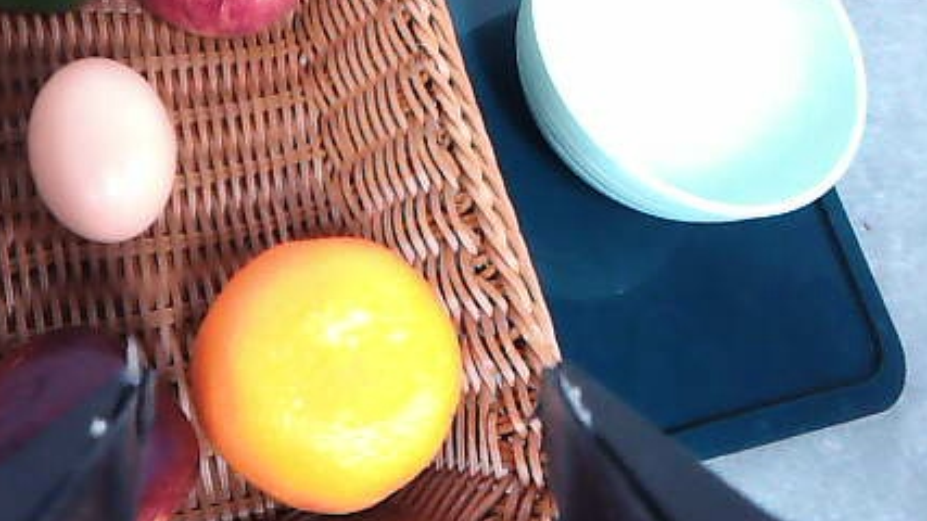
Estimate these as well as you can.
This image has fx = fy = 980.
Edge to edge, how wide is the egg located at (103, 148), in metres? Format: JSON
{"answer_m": 0.042}
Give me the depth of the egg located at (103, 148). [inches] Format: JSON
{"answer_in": 11.4}
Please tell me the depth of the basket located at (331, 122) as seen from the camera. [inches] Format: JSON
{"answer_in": 13.9}
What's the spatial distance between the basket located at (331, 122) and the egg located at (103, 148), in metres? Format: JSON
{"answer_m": 0.092}
